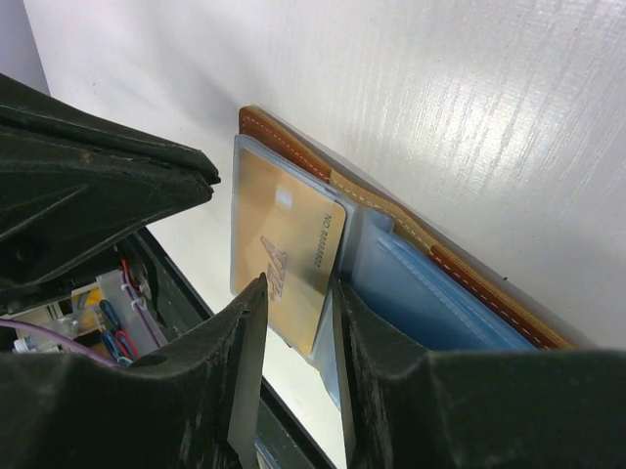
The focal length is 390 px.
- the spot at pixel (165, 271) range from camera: 36.8 centimetres
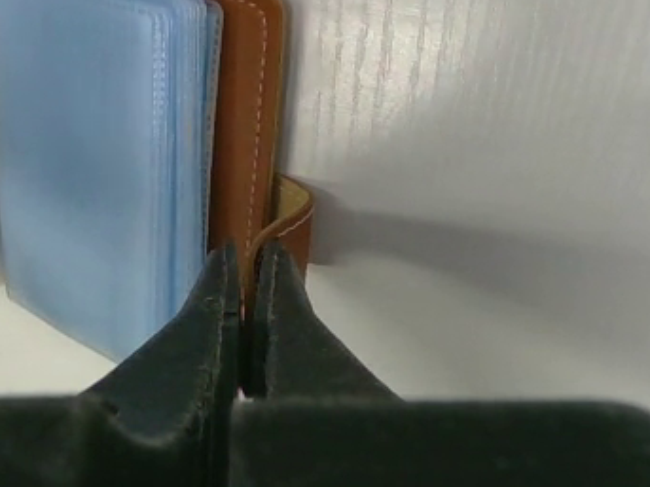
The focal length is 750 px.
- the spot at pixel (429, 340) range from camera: 16.8 centimetres
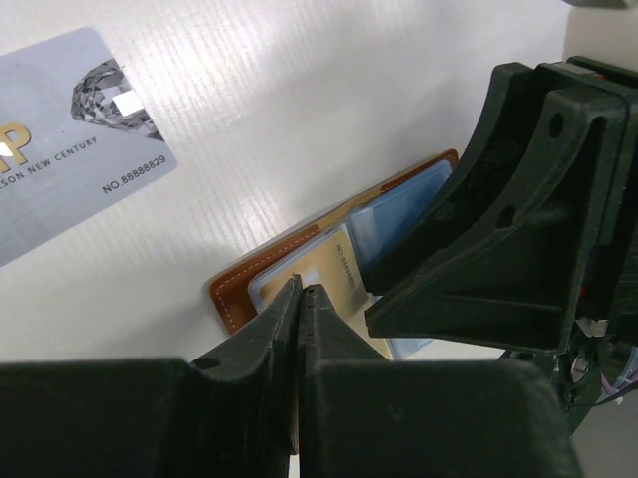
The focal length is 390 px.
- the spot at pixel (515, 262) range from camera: 15.0 centimetres
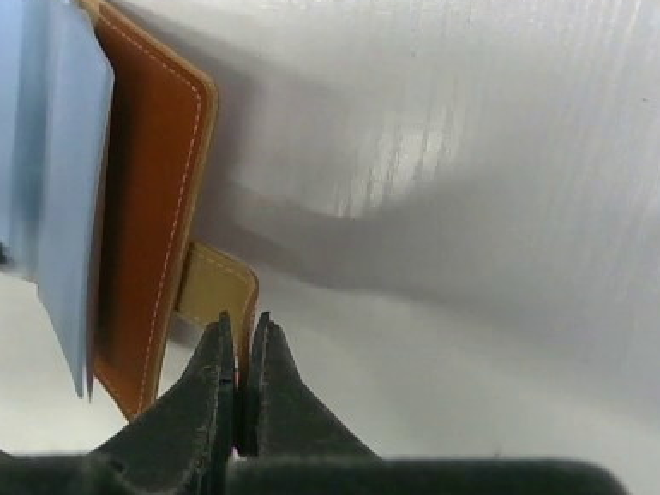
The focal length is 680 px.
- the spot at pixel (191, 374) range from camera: 11.0 centimetres
